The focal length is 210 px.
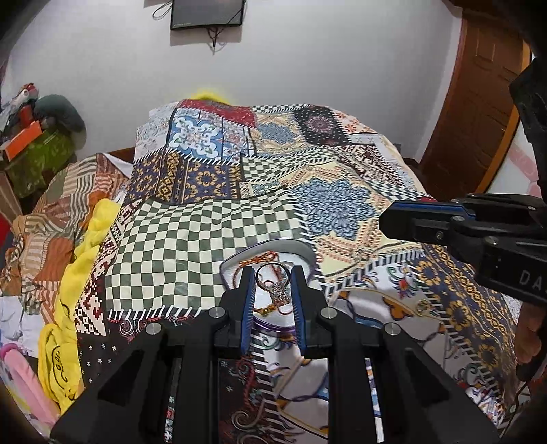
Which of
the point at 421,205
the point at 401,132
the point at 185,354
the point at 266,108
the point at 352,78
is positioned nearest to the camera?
the point at 185,354

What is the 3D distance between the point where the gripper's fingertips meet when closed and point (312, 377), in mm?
108

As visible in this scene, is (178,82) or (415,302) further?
(178,82)

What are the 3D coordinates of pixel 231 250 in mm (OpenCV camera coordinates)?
(-51, 36, 246)

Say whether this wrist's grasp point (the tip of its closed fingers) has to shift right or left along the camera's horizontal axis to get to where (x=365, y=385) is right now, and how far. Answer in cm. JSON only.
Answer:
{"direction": "right", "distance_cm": 2.6}

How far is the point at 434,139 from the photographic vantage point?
150.0 centimetres

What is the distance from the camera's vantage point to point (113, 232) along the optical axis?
0.916ft

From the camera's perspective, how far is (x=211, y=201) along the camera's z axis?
318 mm

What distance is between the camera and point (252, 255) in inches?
8.51

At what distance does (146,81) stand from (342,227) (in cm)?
132.9

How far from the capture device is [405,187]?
489 millimetres

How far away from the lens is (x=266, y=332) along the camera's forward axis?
187 mm

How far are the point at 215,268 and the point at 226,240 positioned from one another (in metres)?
0.04

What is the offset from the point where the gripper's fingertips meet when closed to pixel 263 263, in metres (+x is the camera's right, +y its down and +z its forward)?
(-0.011, 0.010, 0.082)

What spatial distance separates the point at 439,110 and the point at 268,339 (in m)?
2.29

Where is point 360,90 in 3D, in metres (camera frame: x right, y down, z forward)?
(0.633, -0.953, 1.239)

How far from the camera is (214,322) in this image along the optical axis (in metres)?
0.07

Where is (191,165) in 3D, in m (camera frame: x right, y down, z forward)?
(-0.163, -0.109, 0.385)

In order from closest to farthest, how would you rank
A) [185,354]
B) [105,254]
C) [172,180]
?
[185,354] < [105,254] < [172,180]

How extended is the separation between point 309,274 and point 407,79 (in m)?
1.88

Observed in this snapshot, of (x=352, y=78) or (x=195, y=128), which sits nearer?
(x=195, y=128)

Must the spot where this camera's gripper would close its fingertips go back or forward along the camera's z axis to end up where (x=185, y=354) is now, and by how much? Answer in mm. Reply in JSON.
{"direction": "back", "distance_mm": 76}

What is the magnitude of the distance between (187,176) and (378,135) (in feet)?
2.01

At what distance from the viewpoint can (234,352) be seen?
0.07 m

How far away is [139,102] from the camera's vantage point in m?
0.94

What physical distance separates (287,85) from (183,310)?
1.36 m

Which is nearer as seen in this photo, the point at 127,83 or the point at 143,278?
the point at 143,278
